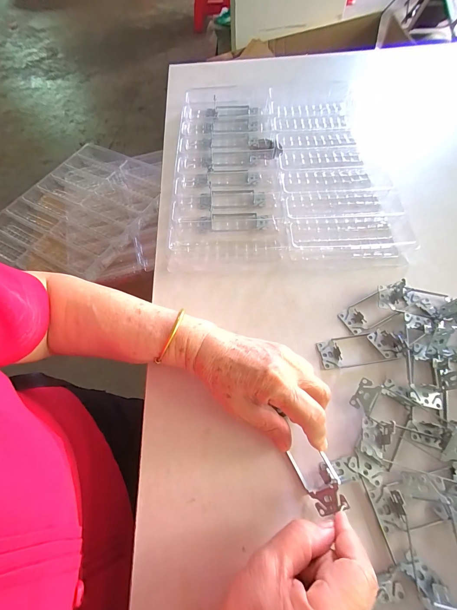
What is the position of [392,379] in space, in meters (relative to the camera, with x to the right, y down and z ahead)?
(0.183, 0.083, 0.309)

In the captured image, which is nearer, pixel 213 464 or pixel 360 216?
pixel 213 464

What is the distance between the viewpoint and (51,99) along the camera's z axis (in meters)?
2.097

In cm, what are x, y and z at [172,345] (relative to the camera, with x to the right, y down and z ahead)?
(-5.7, 4.2, 28.3)

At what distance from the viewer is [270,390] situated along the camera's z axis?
239 mm

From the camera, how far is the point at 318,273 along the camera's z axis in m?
0.381

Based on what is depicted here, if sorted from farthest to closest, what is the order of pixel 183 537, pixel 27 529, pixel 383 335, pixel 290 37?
pixel 290 37 → pixel 383 335 → pixel 183 537 → pixel 27 529

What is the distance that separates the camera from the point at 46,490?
0.637 feet

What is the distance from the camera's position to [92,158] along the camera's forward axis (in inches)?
31.67

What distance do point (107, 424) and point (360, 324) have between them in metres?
0.374

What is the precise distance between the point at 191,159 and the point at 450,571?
61.5 centimetres

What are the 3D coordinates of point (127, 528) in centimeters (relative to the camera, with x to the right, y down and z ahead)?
(-11.3, 25.1, 31.0)

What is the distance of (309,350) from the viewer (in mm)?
332

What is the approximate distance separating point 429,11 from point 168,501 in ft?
9.513

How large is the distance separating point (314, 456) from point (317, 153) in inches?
18.18

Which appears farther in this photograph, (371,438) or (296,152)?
(296,152)

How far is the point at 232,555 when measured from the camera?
0.798 feet

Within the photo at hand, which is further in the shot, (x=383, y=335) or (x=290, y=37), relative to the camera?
(x=290, y=37)

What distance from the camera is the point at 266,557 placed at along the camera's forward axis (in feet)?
0.653

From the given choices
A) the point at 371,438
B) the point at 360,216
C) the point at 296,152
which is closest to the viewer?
the point at 371,438

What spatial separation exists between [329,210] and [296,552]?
16.15 inches

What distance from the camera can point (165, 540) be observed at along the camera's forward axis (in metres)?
0.252

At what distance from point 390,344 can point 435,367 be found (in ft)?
0.157
